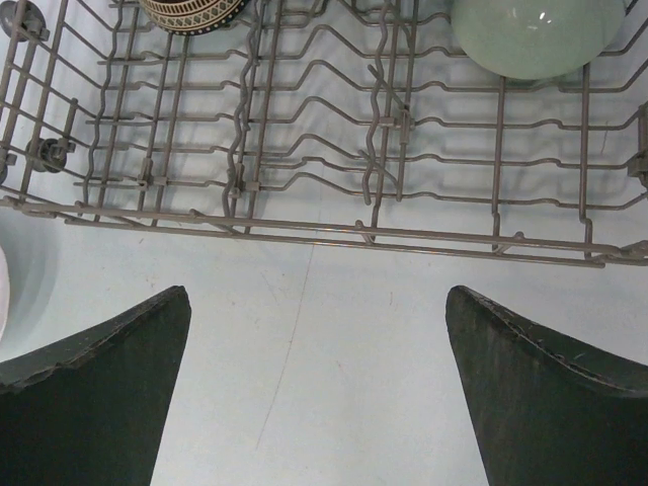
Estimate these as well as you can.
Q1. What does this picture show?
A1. Two dark gripper fingers point towards a wire dish rack on a scratched white surface, with a pale green rounded dish and a patterned brown one at the top edge.

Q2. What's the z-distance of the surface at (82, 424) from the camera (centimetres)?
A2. roughly 8.3 cm

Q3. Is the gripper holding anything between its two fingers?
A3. No, nothing.

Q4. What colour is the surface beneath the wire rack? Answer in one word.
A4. White

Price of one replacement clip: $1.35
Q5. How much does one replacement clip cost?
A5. One replacement clip costs $1.35.

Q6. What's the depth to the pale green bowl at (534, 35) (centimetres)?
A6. roughly 31.4 cm

